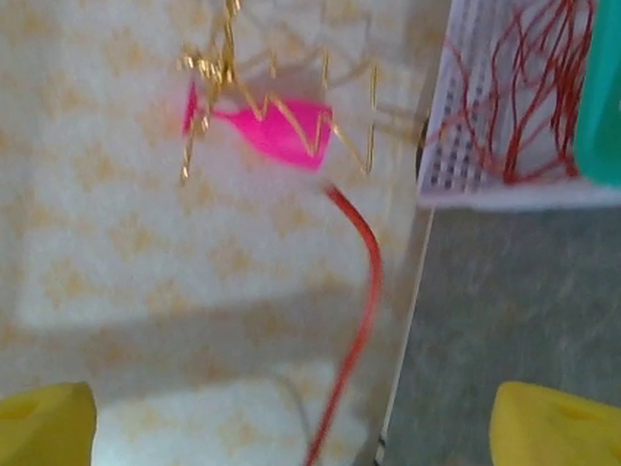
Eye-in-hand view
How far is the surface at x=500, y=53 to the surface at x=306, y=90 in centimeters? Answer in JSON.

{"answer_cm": 25.2}

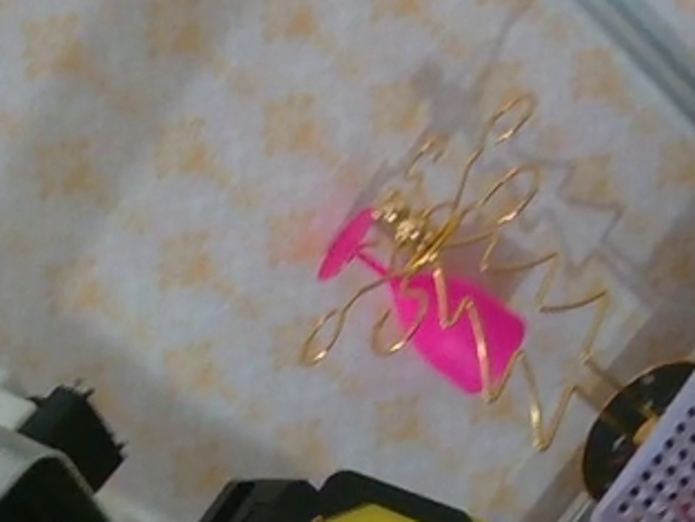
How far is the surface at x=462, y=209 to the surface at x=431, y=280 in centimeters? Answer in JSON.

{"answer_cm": 7.2}

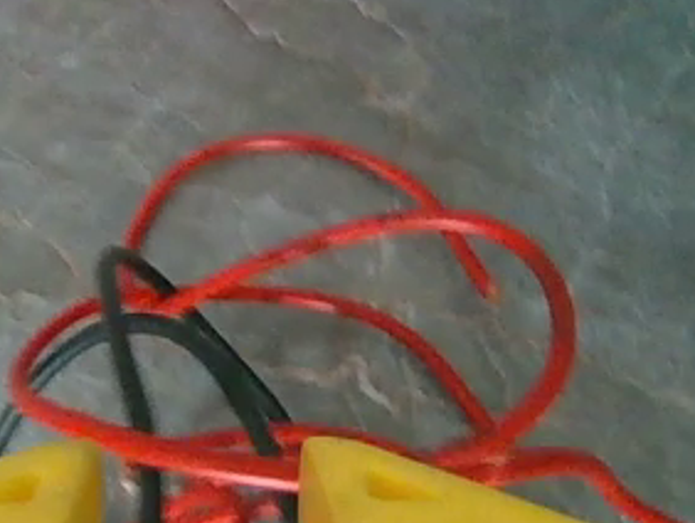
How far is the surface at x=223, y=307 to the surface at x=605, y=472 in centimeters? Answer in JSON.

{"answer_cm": 7.9}

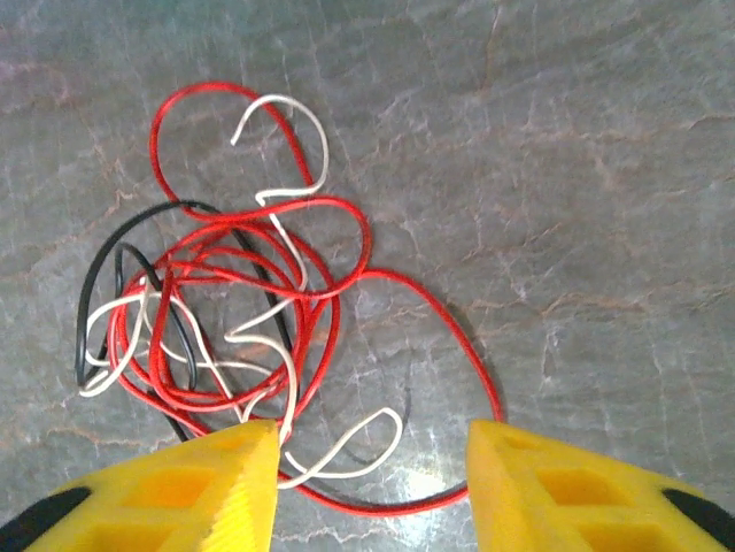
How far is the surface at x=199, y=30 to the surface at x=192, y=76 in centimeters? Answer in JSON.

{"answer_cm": 2.0}

